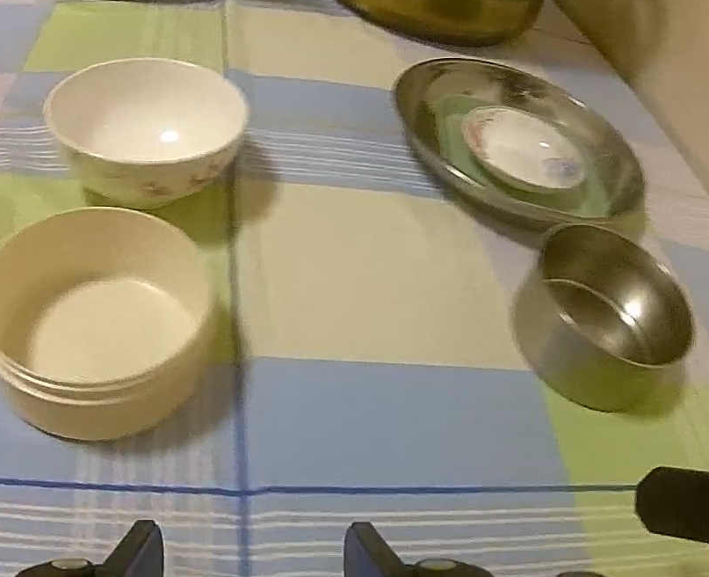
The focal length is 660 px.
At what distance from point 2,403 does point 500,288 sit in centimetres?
30.5

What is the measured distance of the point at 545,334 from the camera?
0.36 m

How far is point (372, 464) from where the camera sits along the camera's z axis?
314 mm

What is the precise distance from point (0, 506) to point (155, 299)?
0.15 metres

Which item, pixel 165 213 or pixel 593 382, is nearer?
pixel 593 382

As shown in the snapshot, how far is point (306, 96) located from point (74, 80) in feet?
0.66

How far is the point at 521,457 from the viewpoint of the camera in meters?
0.34

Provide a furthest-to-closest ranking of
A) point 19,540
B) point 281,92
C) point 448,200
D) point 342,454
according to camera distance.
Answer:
1. point 281,92
2. point 448,200
3. point 342,454
4. point 19,540

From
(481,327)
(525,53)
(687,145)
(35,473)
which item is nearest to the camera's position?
(35,473)

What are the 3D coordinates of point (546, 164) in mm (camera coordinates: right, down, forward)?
(160, -104, 523)

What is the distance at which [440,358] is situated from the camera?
37.0cm

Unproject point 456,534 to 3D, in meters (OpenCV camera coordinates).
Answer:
(0.052, 0.116, 0.298)

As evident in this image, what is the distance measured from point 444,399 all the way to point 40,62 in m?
0.44

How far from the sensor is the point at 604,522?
0.32m

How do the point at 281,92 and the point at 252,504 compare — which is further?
the point at 281,92

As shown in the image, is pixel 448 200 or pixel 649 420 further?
pixel 448 200

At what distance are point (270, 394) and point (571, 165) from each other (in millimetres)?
329

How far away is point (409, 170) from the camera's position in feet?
1.60

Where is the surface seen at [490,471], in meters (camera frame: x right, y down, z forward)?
(0.072, 0.092, 0.326)

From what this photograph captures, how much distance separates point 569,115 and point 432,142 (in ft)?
0.51

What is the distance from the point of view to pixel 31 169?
0.41 meters

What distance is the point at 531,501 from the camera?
0.32 metres

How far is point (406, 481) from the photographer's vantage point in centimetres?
31.2
